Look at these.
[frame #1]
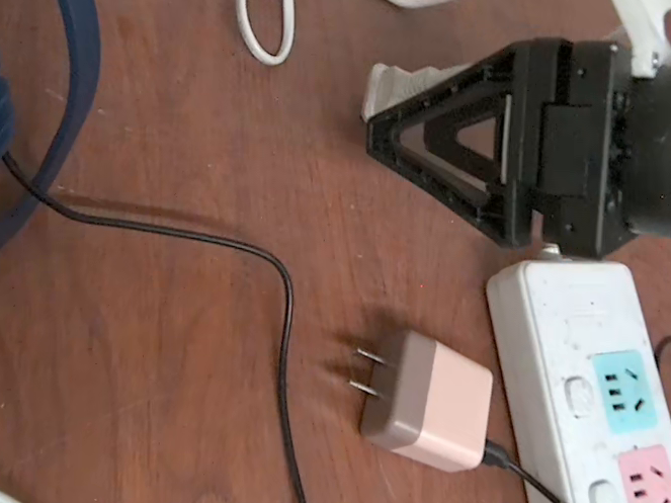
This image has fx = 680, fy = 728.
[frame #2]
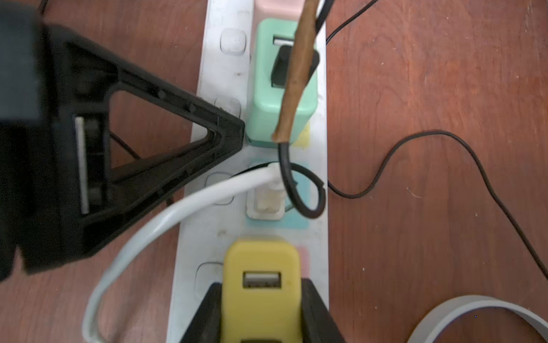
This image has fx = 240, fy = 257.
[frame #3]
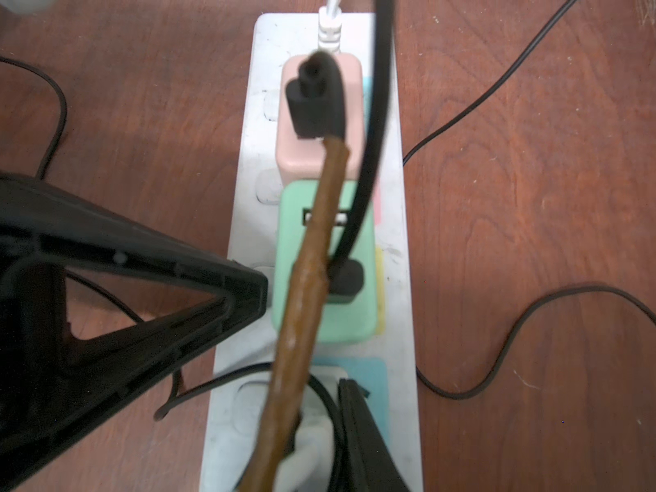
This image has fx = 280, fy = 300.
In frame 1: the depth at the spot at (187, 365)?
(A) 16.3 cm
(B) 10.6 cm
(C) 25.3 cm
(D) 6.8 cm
(C) 25.3 cm
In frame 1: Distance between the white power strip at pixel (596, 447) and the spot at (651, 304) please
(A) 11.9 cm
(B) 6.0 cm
(A) 11.9 cm
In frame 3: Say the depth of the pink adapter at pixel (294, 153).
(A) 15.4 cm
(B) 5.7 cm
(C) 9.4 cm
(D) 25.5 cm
(C) 9.4 cm
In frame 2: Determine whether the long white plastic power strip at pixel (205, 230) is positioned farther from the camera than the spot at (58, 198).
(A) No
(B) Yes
(B) Yes
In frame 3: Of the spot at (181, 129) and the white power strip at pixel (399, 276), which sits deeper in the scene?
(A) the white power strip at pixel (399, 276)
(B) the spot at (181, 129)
(B) the spot at (181, 129)
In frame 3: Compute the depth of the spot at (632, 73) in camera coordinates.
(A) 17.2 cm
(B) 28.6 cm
(A) 17.2 cm
